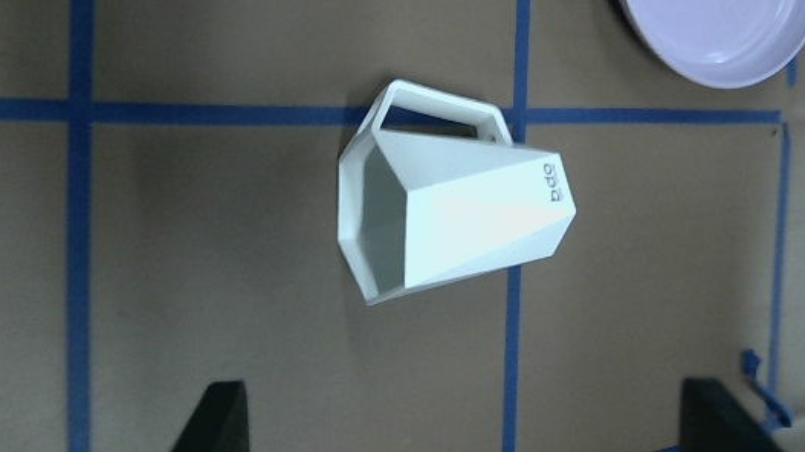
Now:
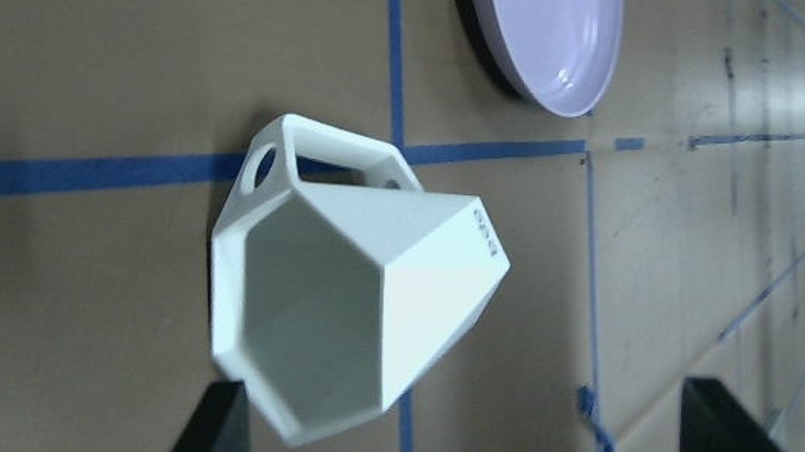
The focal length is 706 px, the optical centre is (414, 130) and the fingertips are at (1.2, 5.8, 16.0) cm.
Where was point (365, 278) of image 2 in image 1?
[401, 198]
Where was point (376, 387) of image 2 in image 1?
[403, 273]
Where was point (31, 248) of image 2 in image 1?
[217, 157]
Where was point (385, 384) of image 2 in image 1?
[408, 272]
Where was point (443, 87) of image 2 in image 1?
[578, 58]
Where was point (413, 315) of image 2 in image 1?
[437, 229]
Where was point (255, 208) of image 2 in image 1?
[356, 145]
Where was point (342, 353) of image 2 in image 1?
[393, 248]
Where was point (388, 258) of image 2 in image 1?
[416, 187]
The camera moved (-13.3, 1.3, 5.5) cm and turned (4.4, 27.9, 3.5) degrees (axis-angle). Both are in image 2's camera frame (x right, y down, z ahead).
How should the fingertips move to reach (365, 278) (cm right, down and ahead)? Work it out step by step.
Match in image 1: (401, 198)
Lens distortion: small
Corrected for the turn = (401, 198) rotated by (-4.4, -27.9, -3.5) degrees = (28, 281)
Parallax in x = 28 - 365 = -337 px
Pixels from centre = 28 - 414 = -386 px
Depth = (focal length * move right - pixels from centre * move ahead) / parallax = (706 * (-13.3) - (-386) * 5.5) / (-337) = (-9389.8 - (-2123)) / (-337) = -7266.8 / (-337) = 21.6 cm
Right of the camera = (x - centre x) * depth / focal length = (365 - 414) * 21.6 / 706 = -1.5 cm
Down from the camera = (y - centre y) * depth / focal length = (278 - 130) * 21.6 / 706 = 4.5 cm
From the fingertips = (right, down, depth) - fingertips = (-1.5, 4.5, 21.6) - (1.2, 5.8, 16.0) = (-2.7, -1.3, 5.6) cm
Would the fingertips close on that exact spot? no
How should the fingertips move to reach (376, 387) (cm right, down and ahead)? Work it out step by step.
Match in image 1: (403, 273)
Lens distortion: small
Corrected for the turn = (403, 273) rotated by (-4.4, -27.9, -3.5) degrees = (35, 368)
Parallax in x = 35 - 376 = -341 px
Pixels from centre = 35 - 414 = -379 px
Depth = (focal length * move right - pixels from centre * move ahead) / parallax = (706 * (-13.3) - (-379) * 5.5) / (-341) = (-9389.8 - (-2084.5)) / (-341) = -7305.3 / (-341) = 21.4 cm
Right of the camera = (x - centre x) * depth / focal length = (376 - 414) * 21.4 / 706 = -1.2 cm
Down from the camera = (y - centre y) * depth / focal length = (387 - 130) * 21.4 / 706 = 7.8 cm
From the fingertips = (right, down, depth) - fingertips = (-1.2, 7.8, 21.4) - (1.2, 5.8, 16.0) = (-2.4, 2.0, 5.4) cm
Would the fingertips close on that exact spot? no
